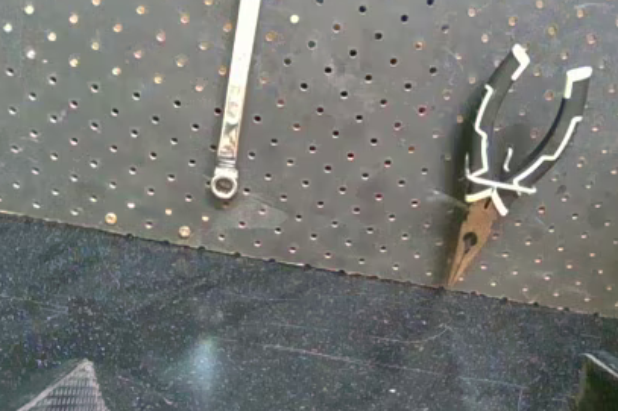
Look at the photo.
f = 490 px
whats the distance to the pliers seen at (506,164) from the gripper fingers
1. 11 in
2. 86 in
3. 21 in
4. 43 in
1
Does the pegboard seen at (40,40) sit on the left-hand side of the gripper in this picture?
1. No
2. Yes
2
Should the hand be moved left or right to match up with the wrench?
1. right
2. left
2
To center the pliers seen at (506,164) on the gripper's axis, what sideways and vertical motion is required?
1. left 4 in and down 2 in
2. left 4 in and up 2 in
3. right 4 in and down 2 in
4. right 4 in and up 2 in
3
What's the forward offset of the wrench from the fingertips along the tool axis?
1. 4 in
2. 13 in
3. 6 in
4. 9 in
4
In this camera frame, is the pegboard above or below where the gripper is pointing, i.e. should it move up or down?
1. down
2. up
2
